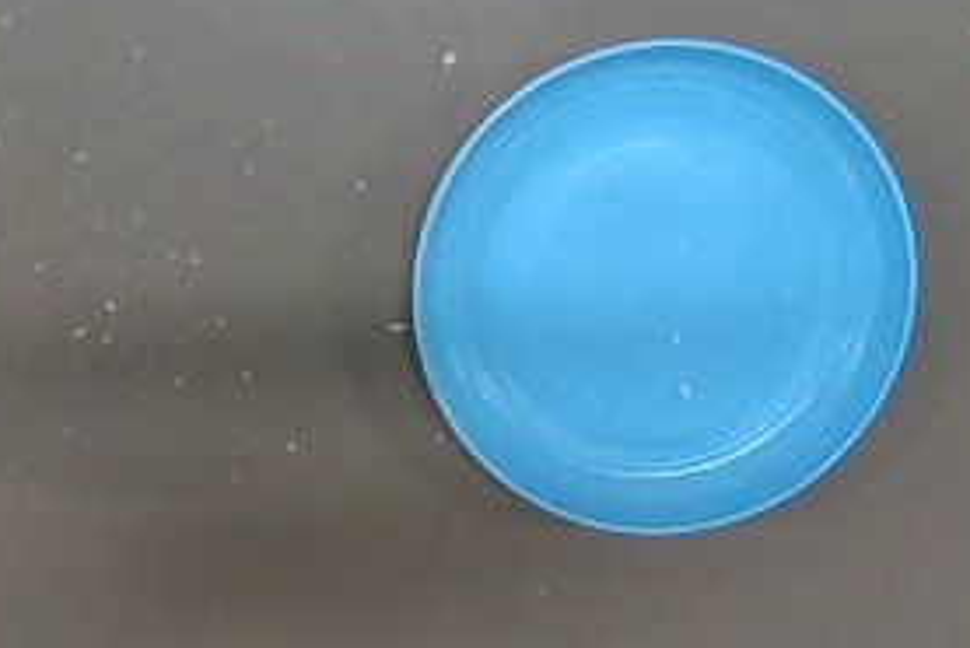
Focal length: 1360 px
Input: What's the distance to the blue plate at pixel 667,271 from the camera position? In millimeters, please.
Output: 551 mm
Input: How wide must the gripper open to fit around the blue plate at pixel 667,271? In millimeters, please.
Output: 198 mm
